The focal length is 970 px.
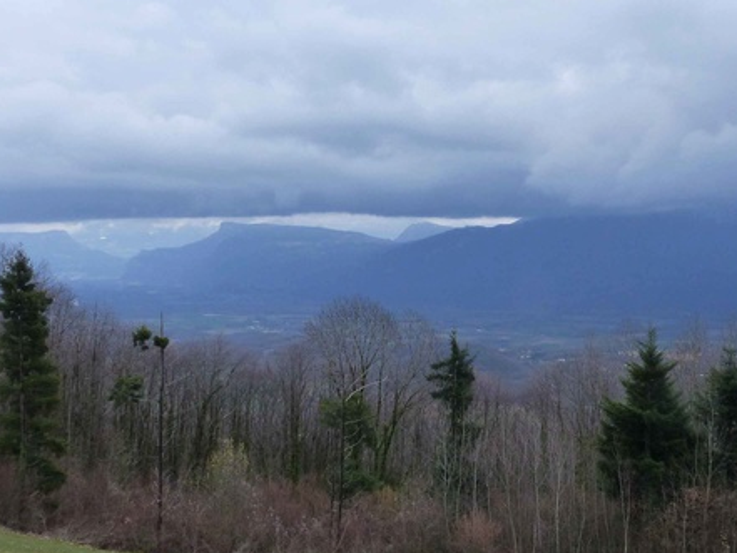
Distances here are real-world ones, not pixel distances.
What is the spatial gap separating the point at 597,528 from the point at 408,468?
24.4m

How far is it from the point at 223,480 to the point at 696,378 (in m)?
34.8

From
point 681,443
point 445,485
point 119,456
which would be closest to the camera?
point 681,443

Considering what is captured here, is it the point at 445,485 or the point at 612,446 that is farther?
the point at 445,485

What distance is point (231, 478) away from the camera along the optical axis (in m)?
66.1

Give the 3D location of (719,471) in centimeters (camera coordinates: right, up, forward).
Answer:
(1975, -1101, 5342)

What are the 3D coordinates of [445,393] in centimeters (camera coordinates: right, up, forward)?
(551, -835, 6849)

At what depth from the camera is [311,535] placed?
187 ft

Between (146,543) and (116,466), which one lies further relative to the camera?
(116,466)

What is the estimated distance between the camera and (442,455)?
2648 inches

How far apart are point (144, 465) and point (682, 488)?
4456cm

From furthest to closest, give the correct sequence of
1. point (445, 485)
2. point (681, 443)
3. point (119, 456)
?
point (119, 456), point (445, 485), point (681, 443)

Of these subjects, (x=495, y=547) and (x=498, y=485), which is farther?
(x=498, y=485)

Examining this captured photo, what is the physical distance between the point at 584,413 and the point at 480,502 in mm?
16177

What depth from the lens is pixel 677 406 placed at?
5325cm

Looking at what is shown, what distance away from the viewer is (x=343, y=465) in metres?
61.6

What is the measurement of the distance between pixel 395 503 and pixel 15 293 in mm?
27049

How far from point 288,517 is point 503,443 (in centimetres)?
1771

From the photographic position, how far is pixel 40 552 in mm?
45552

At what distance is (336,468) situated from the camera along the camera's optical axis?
2820 inches

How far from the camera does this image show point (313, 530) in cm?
5770

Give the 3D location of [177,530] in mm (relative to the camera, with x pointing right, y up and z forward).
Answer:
(-11128, -14918, 56963)

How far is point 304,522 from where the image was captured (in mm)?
59444
